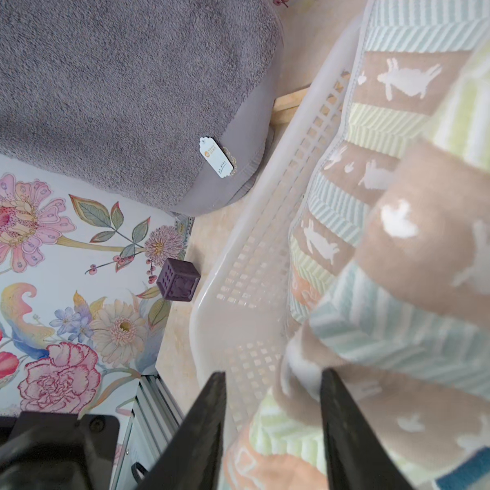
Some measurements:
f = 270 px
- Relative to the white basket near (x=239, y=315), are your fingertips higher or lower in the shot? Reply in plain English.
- The fingertips are lower in the shot.
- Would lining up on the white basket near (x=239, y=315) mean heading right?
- Nope
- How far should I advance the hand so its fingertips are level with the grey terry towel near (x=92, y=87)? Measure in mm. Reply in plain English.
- Along the tool axis, the grey terry towel near (x=92, y=87) sits beyond the tool tip by 341 millimeters.
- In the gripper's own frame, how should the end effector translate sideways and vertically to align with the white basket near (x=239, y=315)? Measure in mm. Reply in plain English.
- In the gripper frame, pointing the fingers straight at the white basket near (x=239, y=315) calls for a shift of 40 millimeters to the left and 128 millimeters down.
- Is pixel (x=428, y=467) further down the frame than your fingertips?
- Yep.
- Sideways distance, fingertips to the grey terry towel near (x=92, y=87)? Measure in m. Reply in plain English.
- Relative to the jaws, the side-to-side position of the grey terry towel near (x=92, y=87) is 0.24 meters to the left.
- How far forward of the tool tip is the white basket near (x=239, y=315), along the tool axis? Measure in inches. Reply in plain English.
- The white basket near (x=239, y=315) lies ahead of the gripper tips, along the gripper axis, by 7 inches.
